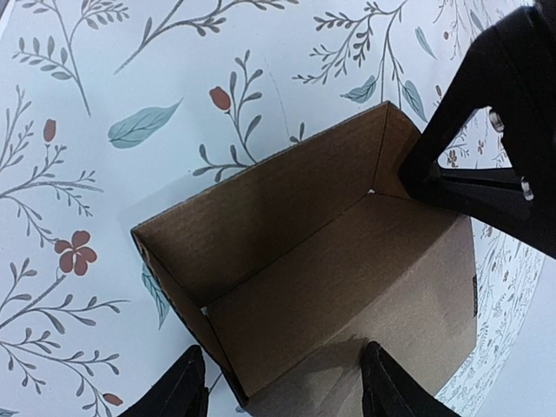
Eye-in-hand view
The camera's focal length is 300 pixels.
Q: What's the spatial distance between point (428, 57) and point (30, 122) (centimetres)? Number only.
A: 22.1
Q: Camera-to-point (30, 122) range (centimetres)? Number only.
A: 8.2
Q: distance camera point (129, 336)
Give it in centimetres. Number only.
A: 11.2
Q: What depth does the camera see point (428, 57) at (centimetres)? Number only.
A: 16.3
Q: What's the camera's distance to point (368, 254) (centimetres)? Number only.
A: 10.9
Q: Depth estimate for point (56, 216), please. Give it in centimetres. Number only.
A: 9.2
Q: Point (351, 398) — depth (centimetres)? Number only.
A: 9.5
